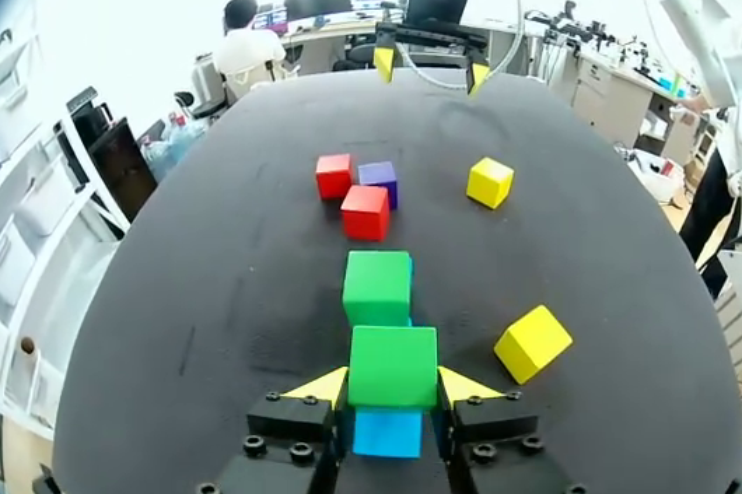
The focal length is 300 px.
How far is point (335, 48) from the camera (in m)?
2.156
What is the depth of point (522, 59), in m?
2.030
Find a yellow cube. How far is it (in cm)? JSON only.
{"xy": [532, 343], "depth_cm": 14.1}
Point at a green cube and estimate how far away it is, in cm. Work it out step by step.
Position in the image: (392, 358)
Opposite edges: (351, 366), (438, 368)
Apparent span = √((438 − 351)² + (368 − 366)²) = 87 px
Actual span ≈ 3.0 cm
Depth = focal length × actual span / apparent span = 300 × 3.0 / 87 = 10.3 cm
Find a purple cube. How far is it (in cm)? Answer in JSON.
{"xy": [375, 172], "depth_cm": 24.1}
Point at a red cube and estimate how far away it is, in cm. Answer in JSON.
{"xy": [367, 205], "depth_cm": 21.5}
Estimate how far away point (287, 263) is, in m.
0.221
